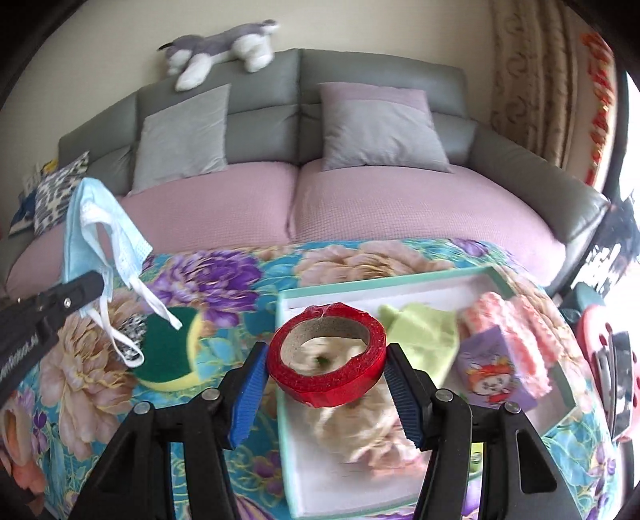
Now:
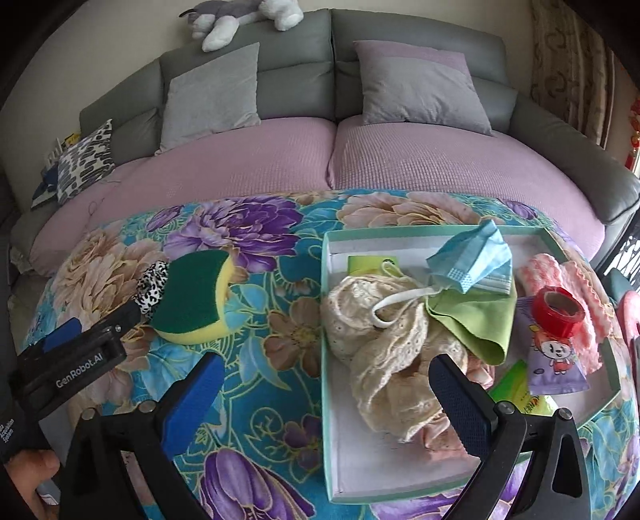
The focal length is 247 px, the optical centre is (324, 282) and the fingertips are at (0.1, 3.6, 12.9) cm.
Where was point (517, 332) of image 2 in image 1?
[459, 371]
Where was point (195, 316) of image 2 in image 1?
[170, 366]
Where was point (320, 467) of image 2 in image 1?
[283, 492]
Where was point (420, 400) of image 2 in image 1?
[363, 429]
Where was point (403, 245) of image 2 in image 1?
[352, 298]
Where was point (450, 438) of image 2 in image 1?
[392, 459]
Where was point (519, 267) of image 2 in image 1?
[465, 307]
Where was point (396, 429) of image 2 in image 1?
[344, 451]
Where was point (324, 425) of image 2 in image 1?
[284, 457]
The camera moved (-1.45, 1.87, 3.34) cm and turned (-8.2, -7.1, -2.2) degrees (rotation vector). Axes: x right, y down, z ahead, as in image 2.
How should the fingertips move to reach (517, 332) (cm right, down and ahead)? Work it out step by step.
In image 1: (459, 371)
Lens distortion: too large to triangulate
Depth by eye ≈ 15.2 cm
Right of the camera ≈ 15.7 cm
Down from the camera ≈ 4.0 cm
From the fingertips = (right, down, depth) − fingertips = (15.7, 4.0, 15.2) − (0.1, 3.6, 12.9) = (15.6, 0.4, 2.3) cm
Between the fingers? no
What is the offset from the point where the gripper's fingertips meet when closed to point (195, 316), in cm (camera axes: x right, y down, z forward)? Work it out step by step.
In image 1: (170, 366)
Lens distortion: too large to triangulate
Depth by eye ≈ 19.0 cm
Right of the camera ≈ -11.2 cm
Down from the camera ≈ 2.9 cm
From the fingertips = (right, down, depth) − fingertips = (-11.2, 2.9, 19.0) − (0.1, 3.6, 12.9) = (-11.3, -0.7, 6.1) cm
Between the fingers? no
